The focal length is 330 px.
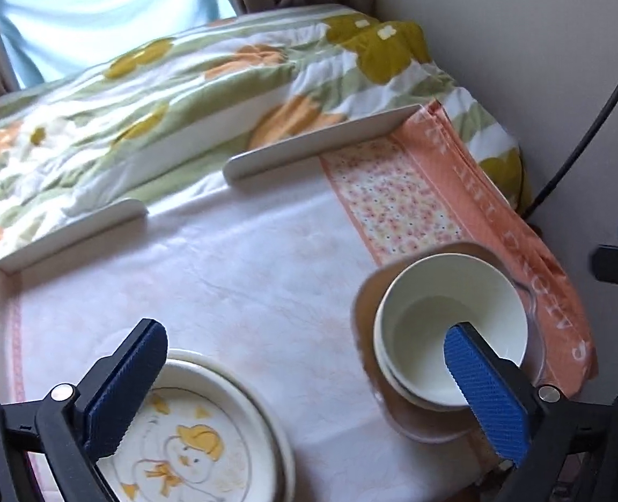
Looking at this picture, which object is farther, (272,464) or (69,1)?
(69,1)

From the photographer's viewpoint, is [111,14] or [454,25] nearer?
[454,25]

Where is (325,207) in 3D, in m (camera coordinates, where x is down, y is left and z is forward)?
(-0.050, -0.019, 0.376)

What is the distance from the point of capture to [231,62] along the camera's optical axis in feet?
2.785

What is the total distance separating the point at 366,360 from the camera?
0.229 m

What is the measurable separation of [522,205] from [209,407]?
687 millimetres

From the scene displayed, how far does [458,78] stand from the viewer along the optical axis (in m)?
0.924

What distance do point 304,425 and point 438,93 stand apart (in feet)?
2.524

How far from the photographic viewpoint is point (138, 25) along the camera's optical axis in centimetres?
103.6

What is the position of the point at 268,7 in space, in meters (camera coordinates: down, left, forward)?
(-1.045, 0.175, 1.142)

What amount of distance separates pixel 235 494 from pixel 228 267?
8.98 inches

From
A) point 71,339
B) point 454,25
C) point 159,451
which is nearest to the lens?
point 159,451

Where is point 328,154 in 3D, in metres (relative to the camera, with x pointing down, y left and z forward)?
(-0.123, -0.024, 0.408)

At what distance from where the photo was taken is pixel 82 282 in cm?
33.8

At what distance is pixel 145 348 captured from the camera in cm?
9.1

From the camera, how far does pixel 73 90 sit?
0.853 meters

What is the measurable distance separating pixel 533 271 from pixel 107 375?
36.0 cm

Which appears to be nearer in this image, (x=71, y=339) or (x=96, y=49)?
(x=71, y=339)

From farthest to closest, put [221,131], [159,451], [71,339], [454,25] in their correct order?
[454,25]
[221,131]
[71,339]
[159,451]

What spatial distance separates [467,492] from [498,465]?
3.8 centimetres

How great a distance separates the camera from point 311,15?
39.28 inches

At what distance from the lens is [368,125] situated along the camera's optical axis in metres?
0.403

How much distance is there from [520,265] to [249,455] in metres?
0.317
